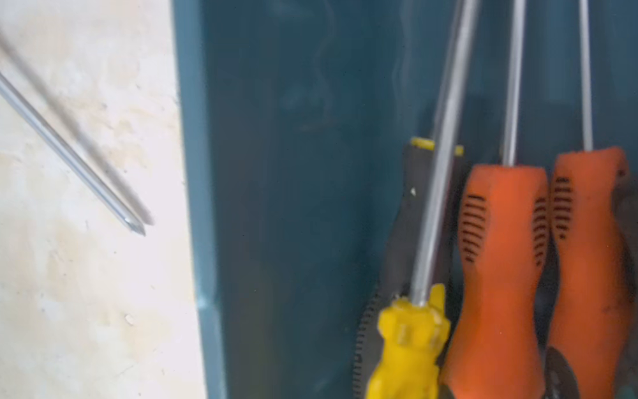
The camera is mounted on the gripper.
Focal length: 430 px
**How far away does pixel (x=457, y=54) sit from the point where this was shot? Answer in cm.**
9.7 centimeters or so.

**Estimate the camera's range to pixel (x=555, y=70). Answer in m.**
Roughly 0.100 meters from the viewpoint.

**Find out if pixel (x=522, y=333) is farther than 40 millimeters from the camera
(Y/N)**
Y

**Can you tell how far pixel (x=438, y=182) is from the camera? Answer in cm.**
It's about 9.6 centimeters away.

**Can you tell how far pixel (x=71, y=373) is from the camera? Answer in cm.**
That's 23.4 centimeters.

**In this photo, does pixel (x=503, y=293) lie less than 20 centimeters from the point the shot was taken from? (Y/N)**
Y

